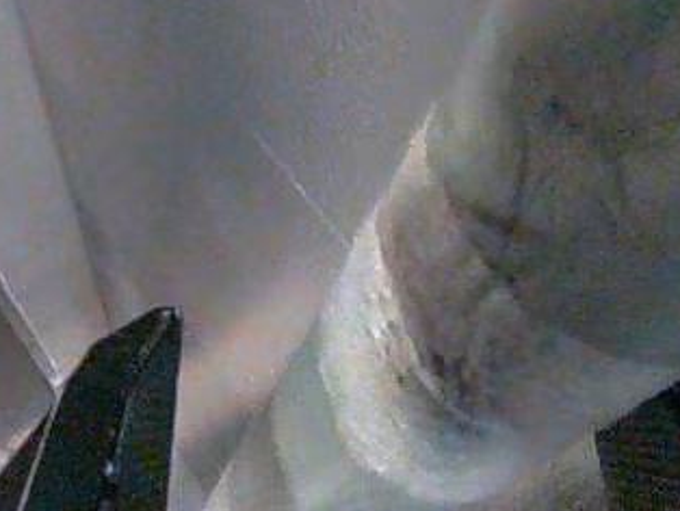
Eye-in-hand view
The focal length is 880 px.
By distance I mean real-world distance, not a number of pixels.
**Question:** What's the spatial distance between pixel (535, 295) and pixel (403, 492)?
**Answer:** 3.4 cm

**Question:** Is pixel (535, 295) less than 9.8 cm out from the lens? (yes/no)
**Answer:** yes

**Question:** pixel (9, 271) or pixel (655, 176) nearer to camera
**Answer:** pixel (655, 176)

